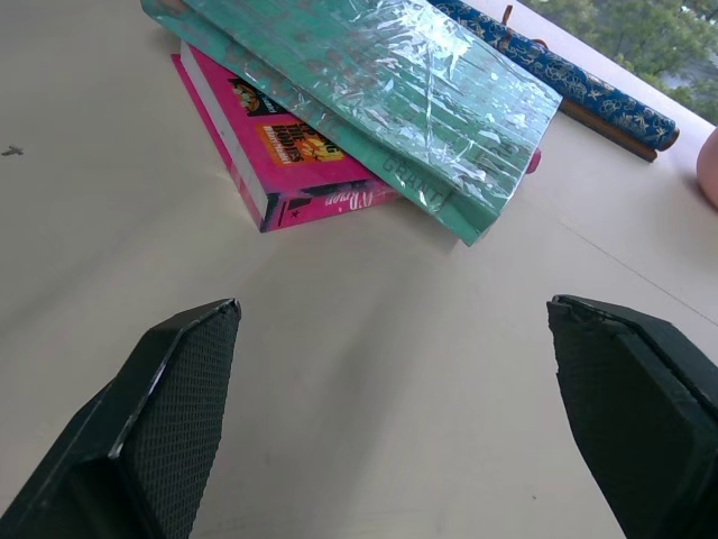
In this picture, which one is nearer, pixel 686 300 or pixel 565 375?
pixel 565 375

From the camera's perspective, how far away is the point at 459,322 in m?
0.23

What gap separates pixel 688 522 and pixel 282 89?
23.3 cm

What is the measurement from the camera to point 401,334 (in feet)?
0.69

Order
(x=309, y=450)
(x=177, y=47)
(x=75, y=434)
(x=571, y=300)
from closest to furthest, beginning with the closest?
(x=75, y=434) → (x=571, y=300) → (x=309, y=450) → (x=177, y=47)

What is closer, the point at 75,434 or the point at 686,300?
the point at 75,434

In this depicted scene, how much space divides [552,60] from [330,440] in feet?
1.30

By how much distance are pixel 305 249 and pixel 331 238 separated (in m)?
0.02

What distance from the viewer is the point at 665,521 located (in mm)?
62

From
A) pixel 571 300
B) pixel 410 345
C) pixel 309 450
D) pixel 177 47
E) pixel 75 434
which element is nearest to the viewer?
pixel 75 434

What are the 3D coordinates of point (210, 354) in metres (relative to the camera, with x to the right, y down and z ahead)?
(-0.027, 0.016, 0.083)

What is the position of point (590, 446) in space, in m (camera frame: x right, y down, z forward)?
(0.043, 0.032, 0.081)

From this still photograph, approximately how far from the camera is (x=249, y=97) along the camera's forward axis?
0.23 m

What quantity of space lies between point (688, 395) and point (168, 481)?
7.5cm

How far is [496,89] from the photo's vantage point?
0.28 metres

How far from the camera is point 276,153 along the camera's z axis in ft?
0.72

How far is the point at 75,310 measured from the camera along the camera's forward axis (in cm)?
16.1

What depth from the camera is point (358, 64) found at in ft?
0.82

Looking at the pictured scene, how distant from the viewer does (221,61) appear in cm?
23.8

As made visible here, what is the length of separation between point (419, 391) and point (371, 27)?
21.9cm

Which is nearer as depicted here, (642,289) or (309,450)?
(309,450)

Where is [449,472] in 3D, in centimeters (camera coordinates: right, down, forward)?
(3.7, 7.9, 17.3)

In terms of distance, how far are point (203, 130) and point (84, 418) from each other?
0.696ft
